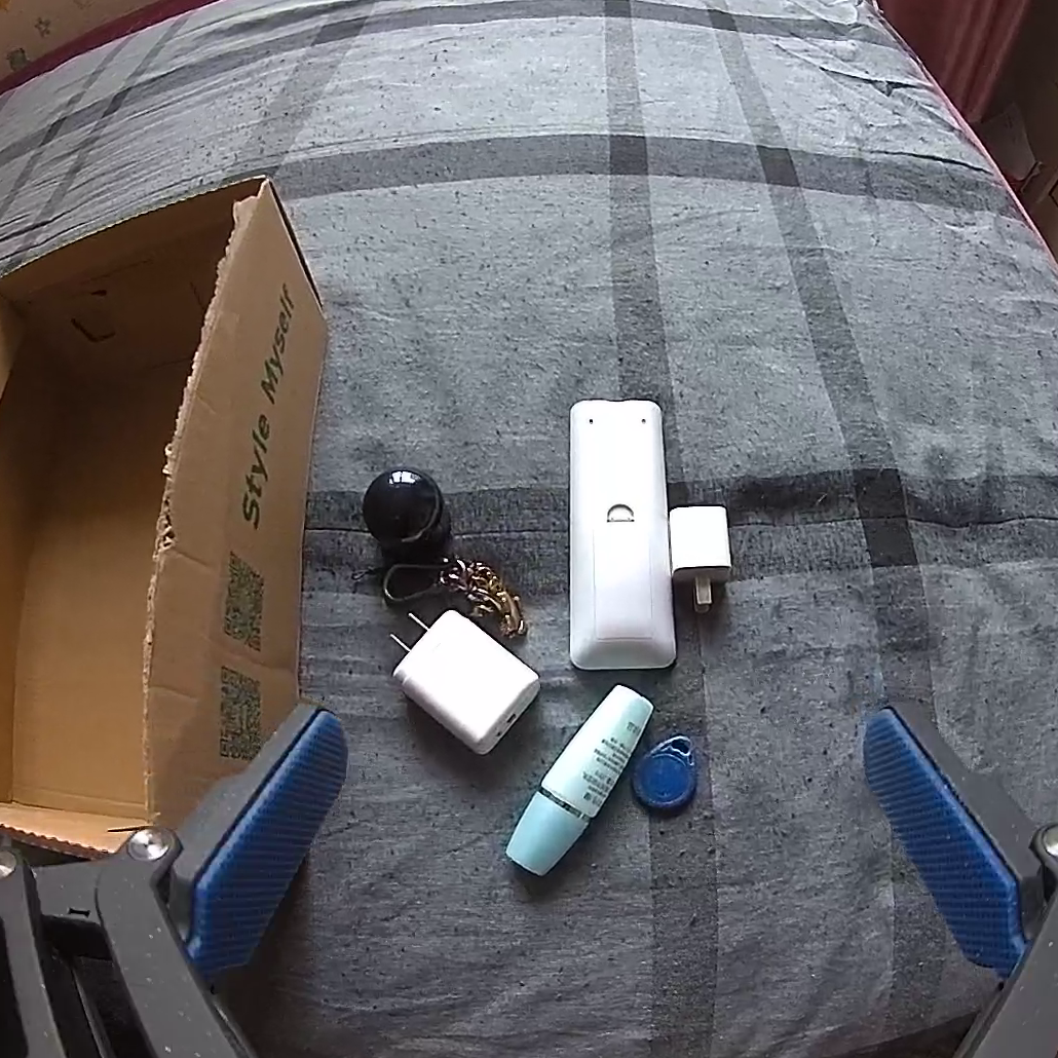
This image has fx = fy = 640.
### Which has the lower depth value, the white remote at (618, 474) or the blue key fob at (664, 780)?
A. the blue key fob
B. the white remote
A. the blue key fob

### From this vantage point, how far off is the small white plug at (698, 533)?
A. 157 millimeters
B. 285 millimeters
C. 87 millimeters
B. 285 millimeters

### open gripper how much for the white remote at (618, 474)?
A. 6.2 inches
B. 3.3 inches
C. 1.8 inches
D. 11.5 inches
C. 1.8 inches

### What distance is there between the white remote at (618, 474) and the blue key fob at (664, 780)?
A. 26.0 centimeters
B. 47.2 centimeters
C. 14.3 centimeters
C. 14.3 centimeters

